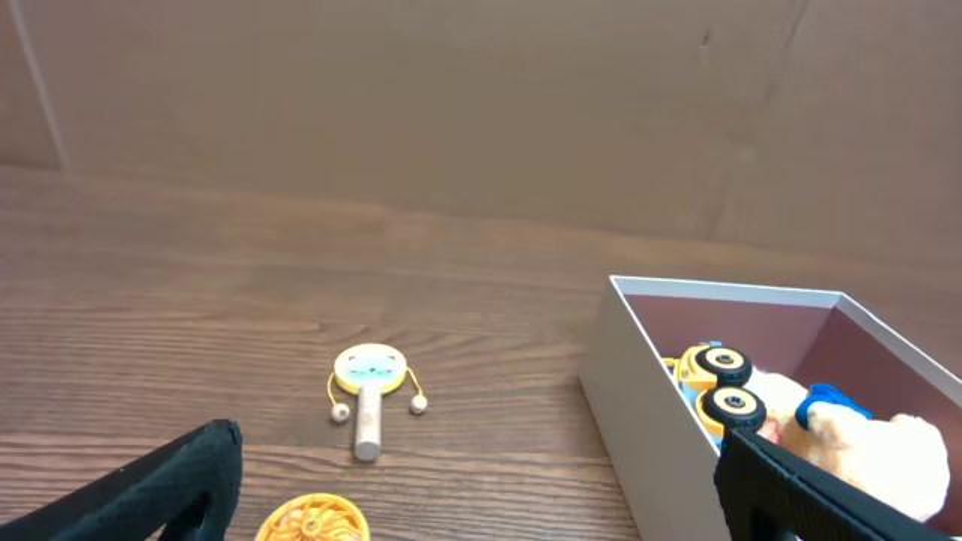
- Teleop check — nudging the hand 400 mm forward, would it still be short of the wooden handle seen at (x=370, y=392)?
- no
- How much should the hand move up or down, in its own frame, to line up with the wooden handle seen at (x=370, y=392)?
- It's 5.4 in down.
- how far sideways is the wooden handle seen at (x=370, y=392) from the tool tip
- It comes to 2.9 in left.
